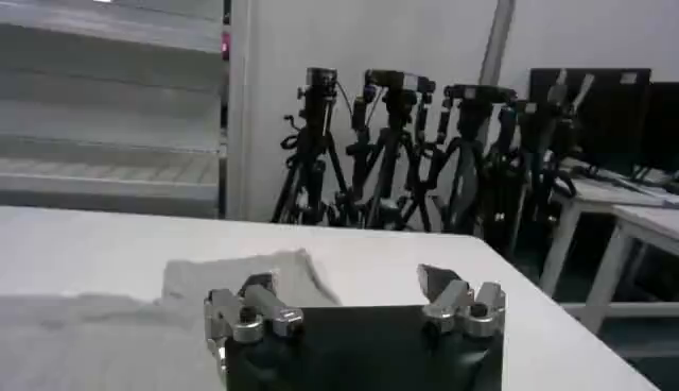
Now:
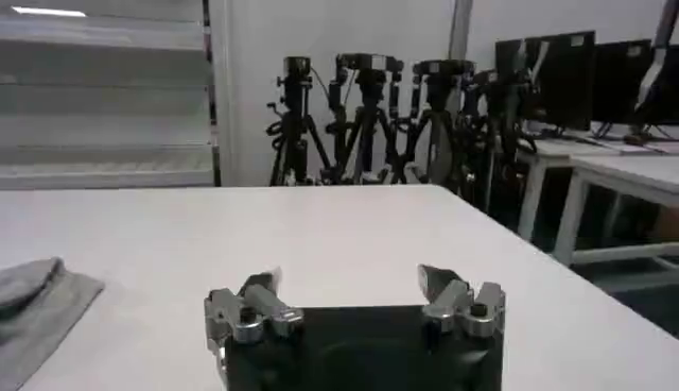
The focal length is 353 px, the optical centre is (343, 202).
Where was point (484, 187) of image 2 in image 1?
[511, 227]
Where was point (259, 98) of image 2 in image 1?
[276, 106]
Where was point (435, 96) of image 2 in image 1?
[467, 123]
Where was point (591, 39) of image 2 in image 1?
[646, 78]
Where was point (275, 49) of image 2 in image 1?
[298, 56]
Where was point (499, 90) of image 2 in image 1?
[537, 123]
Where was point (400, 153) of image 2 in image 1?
[422, 180]
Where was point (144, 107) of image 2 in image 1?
[152, 106]
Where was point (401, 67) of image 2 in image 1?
[432, 89]
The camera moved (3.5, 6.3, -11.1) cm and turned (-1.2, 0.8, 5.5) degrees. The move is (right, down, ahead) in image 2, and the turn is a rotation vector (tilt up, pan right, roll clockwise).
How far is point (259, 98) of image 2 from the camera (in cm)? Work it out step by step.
Match in image 1: (276, 106)
Lens distortion: small
With the camera's turn undone = (276, 106) rotated by (1.2, -0.8, -5.5) degrees = (261, 105)
Shift in y = 105 - 98 = 7 px, too small to triangulate
Depth by eye: about 148.9 cm
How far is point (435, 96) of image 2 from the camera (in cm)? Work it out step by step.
Match in image 1: (467, 123)
Lens distortion: small
With the camera's turn undone = (467, 123) rotated by (1.2, -0.8, -5.5) degrees = (454, 104)
Shift in x = 454 - 435 = 19 px
Pixels from centre = 454 - 343 = 111 px
Depth = (focal length * move right - pixels from centre * move ahead) / shift = (353 * 3.5 - 111 * (-11.1)) / 19 = (1235.5 - (-1232.1)) / 19 = 2467.6 / 19 = 129.9 cm
